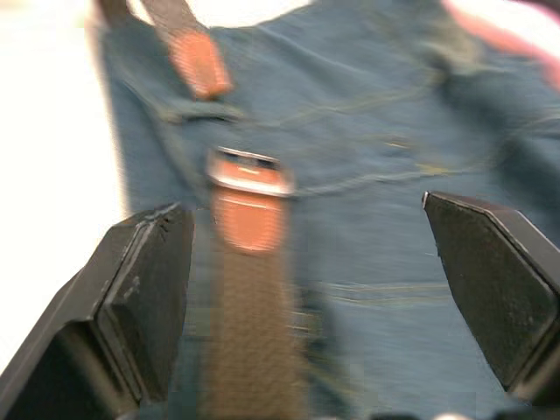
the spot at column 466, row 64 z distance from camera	302 millimetres
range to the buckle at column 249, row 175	200 millimetres
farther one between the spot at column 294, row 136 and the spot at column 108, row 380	The spot at column 294, row 136
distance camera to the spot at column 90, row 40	309 millimetres
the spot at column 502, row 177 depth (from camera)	240 millimetres
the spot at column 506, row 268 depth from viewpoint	68 millimetres
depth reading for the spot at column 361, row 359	156 millimetres
